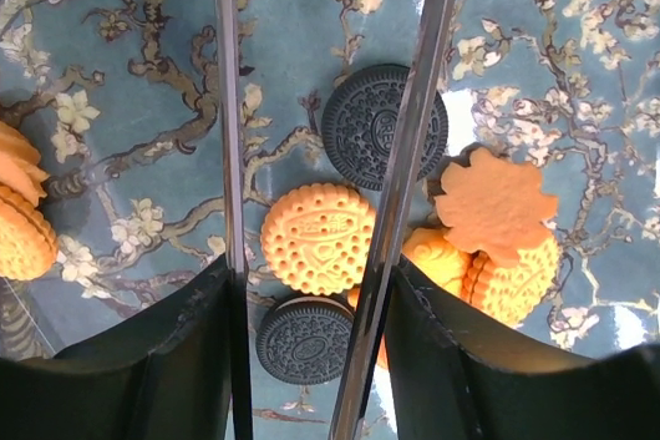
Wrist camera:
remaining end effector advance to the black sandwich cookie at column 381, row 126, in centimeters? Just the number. 4.9
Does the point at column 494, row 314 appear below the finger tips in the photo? yes
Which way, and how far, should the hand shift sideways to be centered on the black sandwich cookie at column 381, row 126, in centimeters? 2.5 right
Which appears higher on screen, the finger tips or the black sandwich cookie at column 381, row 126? the black sandwich cookie at column 381, row 126
